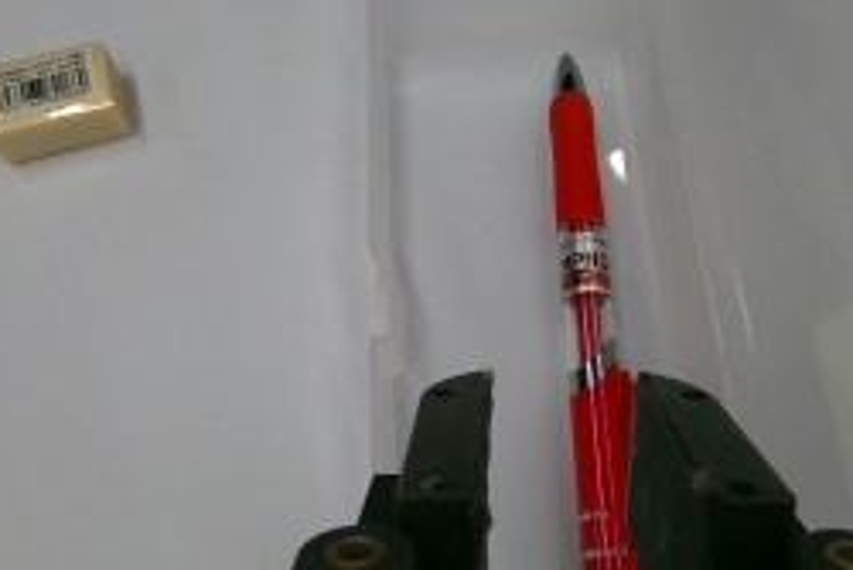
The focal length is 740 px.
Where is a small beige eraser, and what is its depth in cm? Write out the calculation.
Position in the image: (49, 97)
Edge pixels: (39, 57), (63, 153)
Size in the image = sqrt((63 - 39)^2 + (153 - 57)^2) = 99 px
Physical size ≈ 2.5 cm
Distance from the camera = focal length * physical size / size in the image = 740 * 2.5 / 99 = 18.7 cm
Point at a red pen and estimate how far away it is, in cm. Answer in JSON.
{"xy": [602, 383], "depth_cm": 16.2}
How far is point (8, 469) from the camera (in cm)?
16.6
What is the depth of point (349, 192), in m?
0.192
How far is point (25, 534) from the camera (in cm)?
16.1
